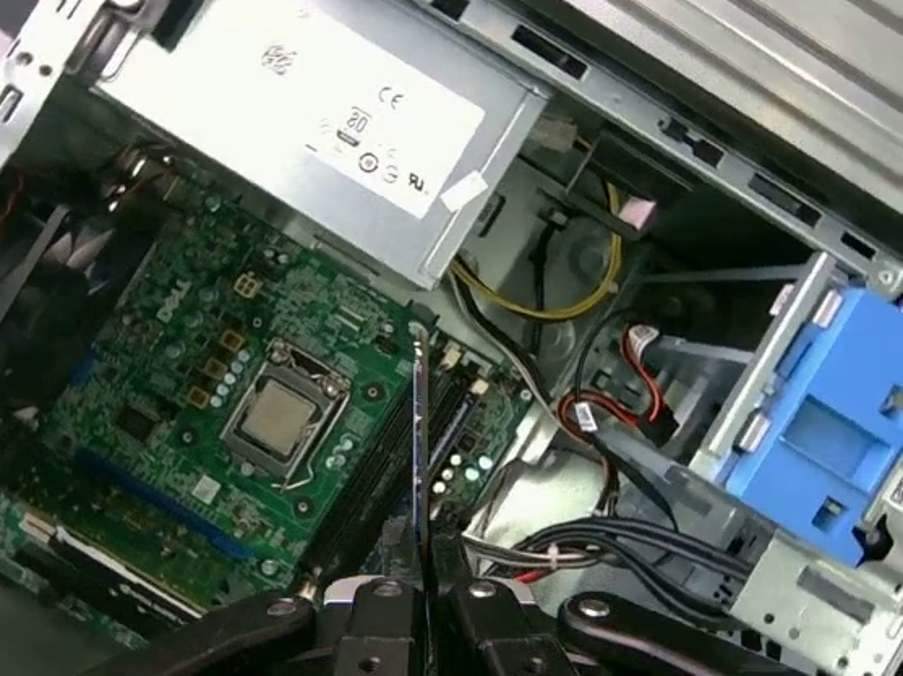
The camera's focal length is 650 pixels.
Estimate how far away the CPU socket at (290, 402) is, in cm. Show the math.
Physical size ≈ 6.6 cm
Edges: (253, 461), (317, 360)
Size in the image = √((317 - 253)² + (461 - 360)²) = 120 px
Distance = focal length · physical size / size in the image = 650 · 6.6 / 120 = 35.8 cm
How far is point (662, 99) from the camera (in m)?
0.208
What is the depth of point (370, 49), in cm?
21.7
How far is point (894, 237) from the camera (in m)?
0.209
